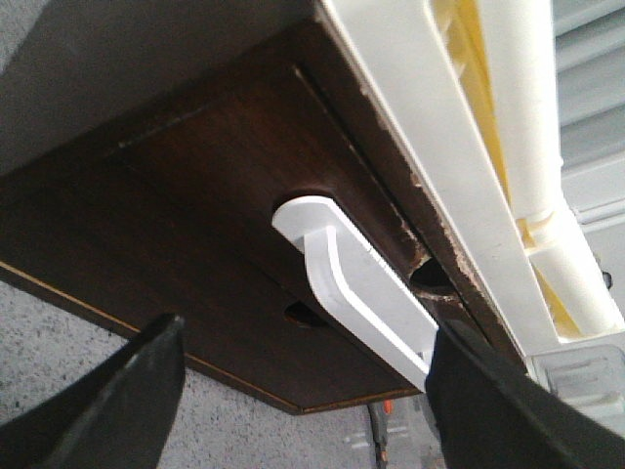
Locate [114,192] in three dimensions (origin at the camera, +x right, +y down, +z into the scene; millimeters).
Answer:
(-79, -9, 192)

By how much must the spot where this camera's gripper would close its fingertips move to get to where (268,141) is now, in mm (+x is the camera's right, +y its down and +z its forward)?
(-16, -60, 57)

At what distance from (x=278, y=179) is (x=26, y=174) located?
9.4 centimetres

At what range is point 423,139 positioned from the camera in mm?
188

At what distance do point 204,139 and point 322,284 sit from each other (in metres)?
0.07

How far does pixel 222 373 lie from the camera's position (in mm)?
344

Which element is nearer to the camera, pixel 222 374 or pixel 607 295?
pixel 607 295

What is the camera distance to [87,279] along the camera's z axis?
245mm

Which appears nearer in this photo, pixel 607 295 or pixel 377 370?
pixel 607 295

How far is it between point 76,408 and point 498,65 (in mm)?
159

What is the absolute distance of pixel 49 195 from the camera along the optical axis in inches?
7.58

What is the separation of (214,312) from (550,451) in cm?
22.5

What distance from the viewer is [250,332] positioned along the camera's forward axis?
294mm

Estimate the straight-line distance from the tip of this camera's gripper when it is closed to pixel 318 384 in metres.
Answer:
0.27

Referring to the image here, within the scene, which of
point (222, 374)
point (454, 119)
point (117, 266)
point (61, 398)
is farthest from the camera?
point (222, 374)

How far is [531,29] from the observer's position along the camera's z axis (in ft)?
0.52

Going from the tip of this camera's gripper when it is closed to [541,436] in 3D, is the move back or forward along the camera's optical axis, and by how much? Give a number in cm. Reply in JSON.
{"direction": "back", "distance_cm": 4.7}

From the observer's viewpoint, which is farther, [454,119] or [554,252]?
[554,252]

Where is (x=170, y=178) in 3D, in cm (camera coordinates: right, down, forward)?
(-5.5, -1.4, 18.6)

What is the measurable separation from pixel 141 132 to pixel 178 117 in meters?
0.01

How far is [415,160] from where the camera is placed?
0.643 feet

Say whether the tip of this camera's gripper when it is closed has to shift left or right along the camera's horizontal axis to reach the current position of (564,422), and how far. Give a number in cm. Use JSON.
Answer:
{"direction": "right", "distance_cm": 3.8}

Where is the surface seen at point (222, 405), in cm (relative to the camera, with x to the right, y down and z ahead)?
(-6.7, 14.0, 35.7)

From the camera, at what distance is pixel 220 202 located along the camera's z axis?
0.20m

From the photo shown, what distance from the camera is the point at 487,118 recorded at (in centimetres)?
19.0

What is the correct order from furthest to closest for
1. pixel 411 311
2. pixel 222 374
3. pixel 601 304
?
pixel 222 374
pixel 601 304
pixel 411 311

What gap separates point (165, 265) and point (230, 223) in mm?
48
